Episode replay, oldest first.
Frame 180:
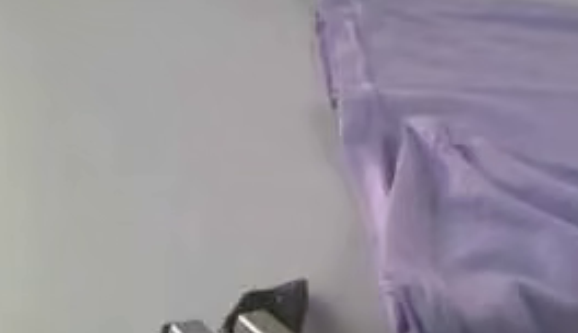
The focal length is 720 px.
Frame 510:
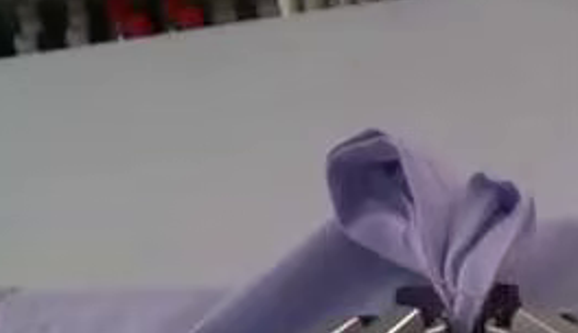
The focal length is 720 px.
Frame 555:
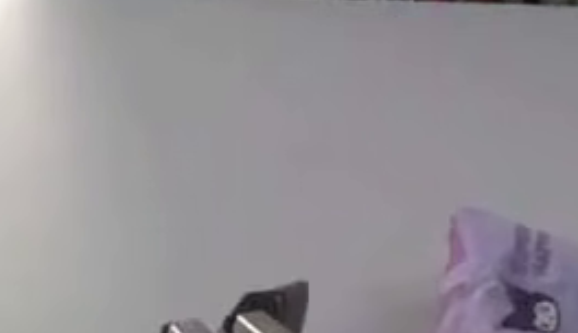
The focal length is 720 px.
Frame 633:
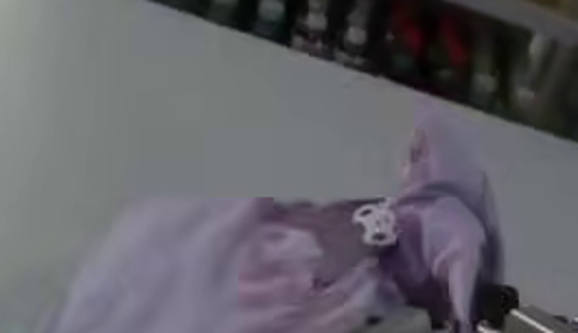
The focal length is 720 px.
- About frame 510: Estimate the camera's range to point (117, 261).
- 35.3 cm
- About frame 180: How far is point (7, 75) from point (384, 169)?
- 17.1 cm
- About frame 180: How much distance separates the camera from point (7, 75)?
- 33.6 cm
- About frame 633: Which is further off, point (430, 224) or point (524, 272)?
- point (524, 272)
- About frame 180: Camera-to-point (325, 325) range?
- 23.1 cm
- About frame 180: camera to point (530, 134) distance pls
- 31.7 cm
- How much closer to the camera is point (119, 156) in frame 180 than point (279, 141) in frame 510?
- 13.7 cm
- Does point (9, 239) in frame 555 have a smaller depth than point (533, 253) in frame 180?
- no
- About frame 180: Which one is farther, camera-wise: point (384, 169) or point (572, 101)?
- point (572, 101)
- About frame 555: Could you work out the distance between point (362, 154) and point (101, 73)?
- 17.1 cm
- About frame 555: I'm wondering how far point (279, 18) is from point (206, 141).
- 15.2 cm
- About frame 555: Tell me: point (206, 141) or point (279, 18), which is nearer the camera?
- point (206, 141)
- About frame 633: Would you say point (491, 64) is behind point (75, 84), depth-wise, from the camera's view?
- yes
